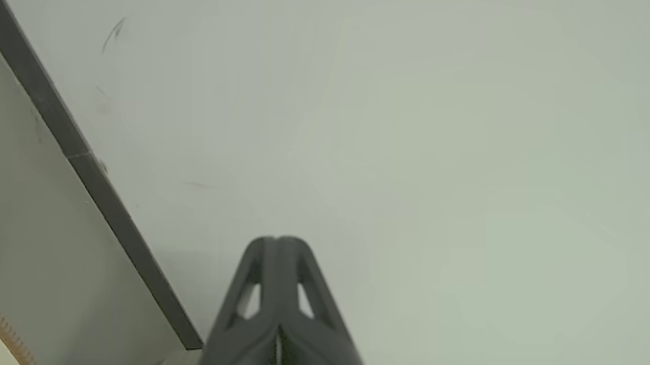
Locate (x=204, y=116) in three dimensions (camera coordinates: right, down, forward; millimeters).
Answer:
(-186, -102, 784)

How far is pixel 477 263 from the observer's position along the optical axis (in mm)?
862

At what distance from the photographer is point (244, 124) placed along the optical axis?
0.790 m

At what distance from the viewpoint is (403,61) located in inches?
29.43

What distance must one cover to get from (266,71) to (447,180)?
1.087 feet

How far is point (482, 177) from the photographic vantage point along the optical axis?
2.690ft

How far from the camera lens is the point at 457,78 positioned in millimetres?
757

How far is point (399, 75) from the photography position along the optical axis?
75.5 cm

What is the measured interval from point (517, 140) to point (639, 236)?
0.806 ft

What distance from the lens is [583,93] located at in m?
0.755

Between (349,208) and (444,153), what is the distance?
0.577 ft

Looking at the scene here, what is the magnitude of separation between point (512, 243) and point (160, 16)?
63.8cm

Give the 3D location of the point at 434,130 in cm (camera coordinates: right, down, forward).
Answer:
(16.6, -7.8, 79.2)

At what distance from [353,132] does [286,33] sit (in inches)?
7.01

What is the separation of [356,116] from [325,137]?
0.058m

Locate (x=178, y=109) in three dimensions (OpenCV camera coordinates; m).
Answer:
(-0.226, -0.113, 0.779)

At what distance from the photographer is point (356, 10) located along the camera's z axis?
70.9 cm

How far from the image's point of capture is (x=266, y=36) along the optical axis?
2.391 feet
